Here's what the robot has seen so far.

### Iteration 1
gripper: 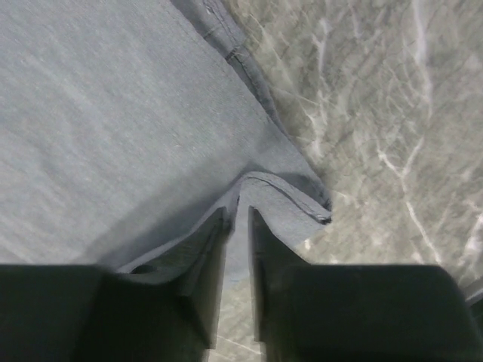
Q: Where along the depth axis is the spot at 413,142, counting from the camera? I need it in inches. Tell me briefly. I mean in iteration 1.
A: Somewhere near 7.5 in.
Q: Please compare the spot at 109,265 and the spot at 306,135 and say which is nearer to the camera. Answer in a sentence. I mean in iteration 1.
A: The closer one is the spot at 306,135.

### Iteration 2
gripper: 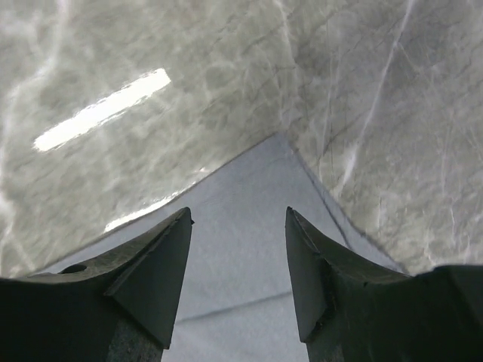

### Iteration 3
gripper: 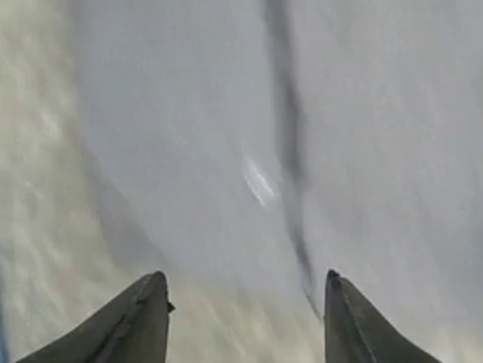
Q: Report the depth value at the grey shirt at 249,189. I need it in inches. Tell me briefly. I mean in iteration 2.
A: Looks like 7.3 in.
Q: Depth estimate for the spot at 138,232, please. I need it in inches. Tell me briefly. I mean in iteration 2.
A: 7.9 in or so.

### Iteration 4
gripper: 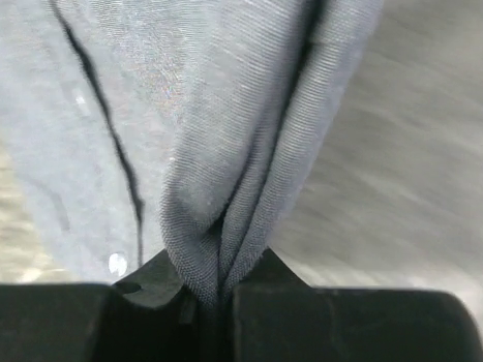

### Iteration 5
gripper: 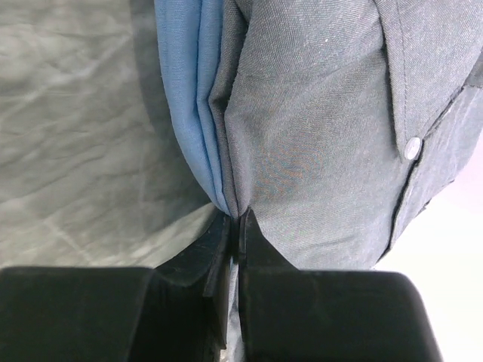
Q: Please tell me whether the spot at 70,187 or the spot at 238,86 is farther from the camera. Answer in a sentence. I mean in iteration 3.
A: It would be the spot at 70,187.
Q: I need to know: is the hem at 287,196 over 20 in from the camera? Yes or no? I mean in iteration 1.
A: No.
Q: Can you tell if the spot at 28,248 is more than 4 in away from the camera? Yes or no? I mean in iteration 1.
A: Yes.
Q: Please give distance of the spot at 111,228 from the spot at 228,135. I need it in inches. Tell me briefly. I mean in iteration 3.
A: About 4.6 in, straight-line.
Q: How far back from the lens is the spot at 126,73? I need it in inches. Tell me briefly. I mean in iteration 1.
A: Approximately 6.4 in.
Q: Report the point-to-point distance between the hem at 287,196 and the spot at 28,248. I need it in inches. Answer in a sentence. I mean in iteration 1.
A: I get 7.5 in.
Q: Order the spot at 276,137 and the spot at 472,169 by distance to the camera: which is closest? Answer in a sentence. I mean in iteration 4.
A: The spot at 276,137 is nearer.
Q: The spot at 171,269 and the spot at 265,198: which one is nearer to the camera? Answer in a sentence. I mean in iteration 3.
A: The spot at 265,198 sits closer.
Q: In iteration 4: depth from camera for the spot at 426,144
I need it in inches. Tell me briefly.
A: 8.3 in or so.
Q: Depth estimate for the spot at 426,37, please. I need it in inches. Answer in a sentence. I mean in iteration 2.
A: It's about 5.9 in away.
